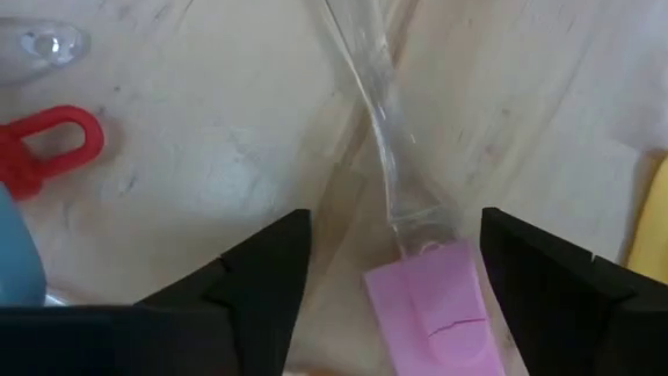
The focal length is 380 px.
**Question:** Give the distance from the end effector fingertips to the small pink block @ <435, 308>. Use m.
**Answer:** 0.027

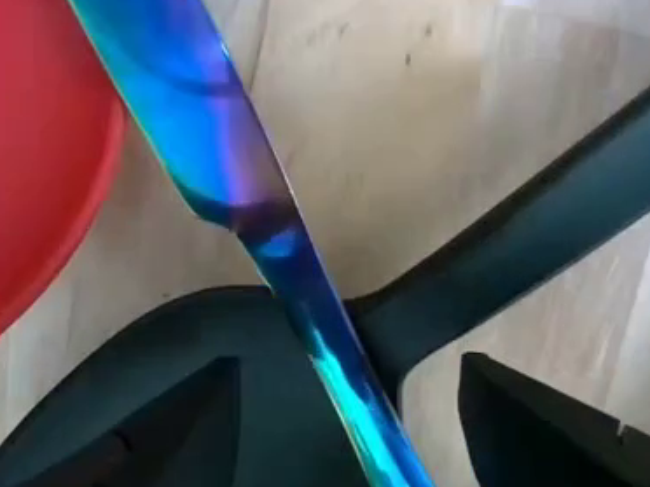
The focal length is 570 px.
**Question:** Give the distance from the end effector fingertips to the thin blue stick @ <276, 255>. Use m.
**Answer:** 0.031

